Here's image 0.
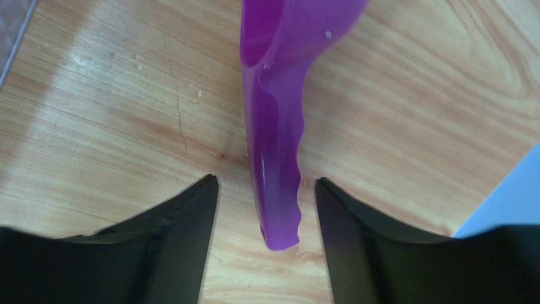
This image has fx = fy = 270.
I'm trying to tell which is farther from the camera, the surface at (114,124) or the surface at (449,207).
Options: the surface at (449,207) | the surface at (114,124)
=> the surface at (449,207)
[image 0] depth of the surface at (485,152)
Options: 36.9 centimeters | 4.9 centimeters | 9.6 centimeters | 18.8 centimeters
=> 18.8 centimeters
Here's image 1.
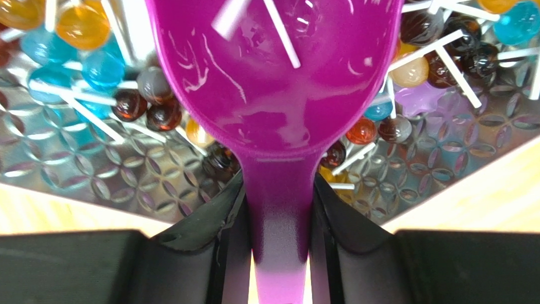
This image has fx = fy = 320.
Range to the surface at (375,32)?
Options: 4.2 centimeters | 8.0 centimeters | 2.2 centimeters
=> 8.0 centimeters
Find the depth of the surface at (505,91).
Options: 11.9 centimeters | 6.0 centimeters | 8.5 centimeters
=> 11.9 centimeters
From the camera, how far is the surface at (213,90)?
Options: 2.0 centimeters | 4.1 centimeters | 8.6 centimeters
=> 8.6 centimeters
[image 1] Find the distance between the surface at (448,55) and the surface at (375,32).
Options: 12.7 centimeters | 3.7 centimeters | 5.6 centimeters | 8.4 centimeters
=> 5.6 centimeters
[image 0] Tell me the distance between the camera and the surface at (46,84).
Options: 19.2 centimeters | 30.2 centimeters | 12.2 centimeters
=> 12.2 centimeters
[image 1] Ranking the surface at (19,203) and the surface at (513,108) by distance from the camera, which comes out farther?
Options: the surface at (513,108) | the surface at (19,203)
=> the surface at (19,203)
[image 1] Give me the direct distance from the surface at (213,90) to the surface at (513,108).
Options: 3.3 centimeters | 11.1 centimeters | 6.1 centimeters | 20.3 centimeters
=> 11.1 centimeters
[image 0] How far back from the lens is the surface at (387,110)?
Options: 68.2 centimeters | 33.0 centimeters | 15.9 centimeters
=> 15.9 centimeters
